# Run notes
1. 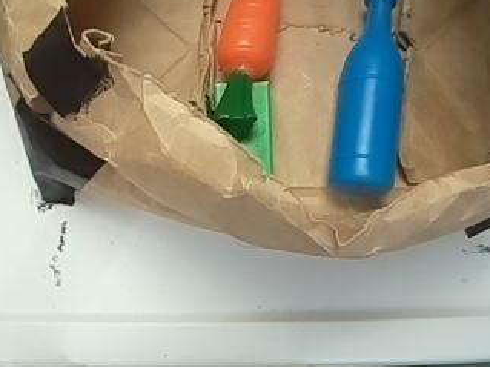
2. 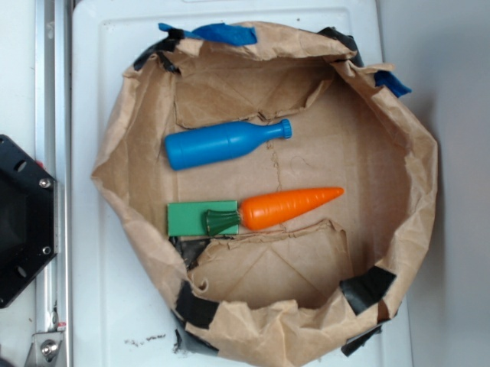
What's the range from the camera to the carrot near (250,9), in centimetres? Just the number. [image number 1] 27.7
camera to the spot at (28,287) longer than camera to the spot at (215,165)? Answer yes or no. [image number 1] yes
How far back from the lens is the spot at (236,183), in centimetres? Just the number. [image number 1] 16.8
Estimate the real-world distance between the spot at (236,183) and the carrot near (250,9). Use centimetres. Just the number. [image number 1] 14.2
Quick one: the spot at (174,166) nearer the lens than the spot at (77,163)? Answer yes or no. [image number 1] yes
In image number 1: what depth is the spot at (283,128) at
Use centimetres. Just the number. 28.9
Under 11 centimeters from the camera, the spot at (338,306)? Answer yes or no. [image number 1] no
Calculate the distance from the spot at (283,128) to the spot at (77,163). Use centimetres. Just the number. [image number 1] 12.5
